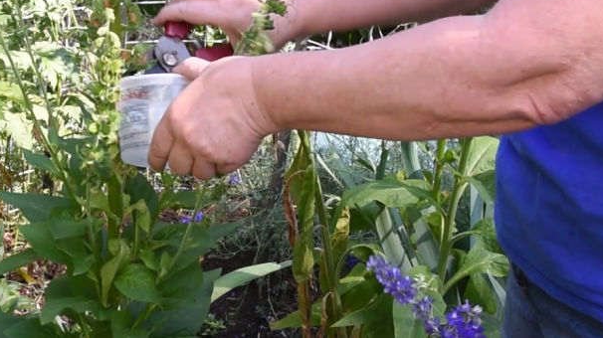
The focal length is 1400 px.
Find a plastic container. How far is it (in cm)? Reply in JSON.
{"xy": [144, 111], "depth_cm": 115.5}
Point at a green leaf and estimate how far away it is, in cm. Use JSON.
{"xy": [304, 211], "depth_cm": 153.7}
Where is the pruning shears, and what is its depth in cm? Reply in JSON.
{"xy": [180, 49], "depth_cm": 125.8}
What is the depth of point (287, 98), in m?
1.013
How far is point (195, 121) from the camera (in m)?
1.052
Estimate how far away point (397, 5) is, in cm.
128.8
